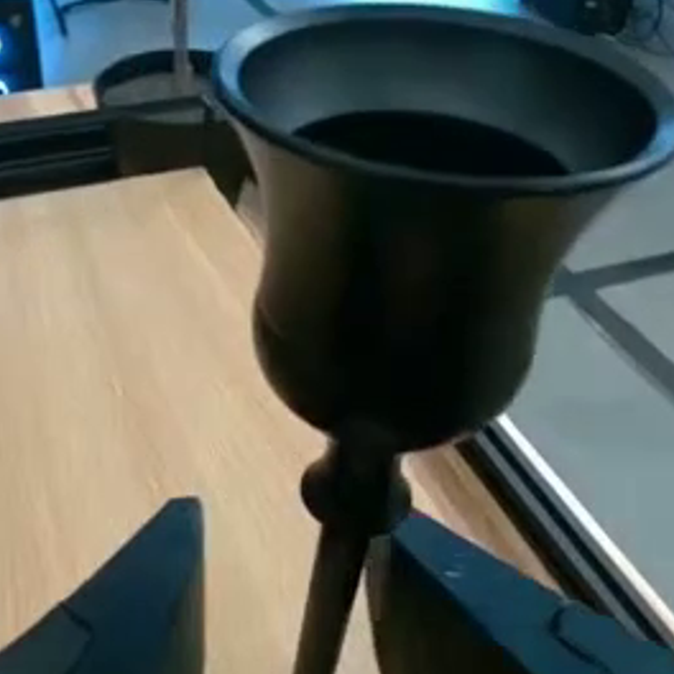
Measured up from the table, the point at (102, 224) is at 0 millimeters.
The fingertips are 102 millimeters off the table.
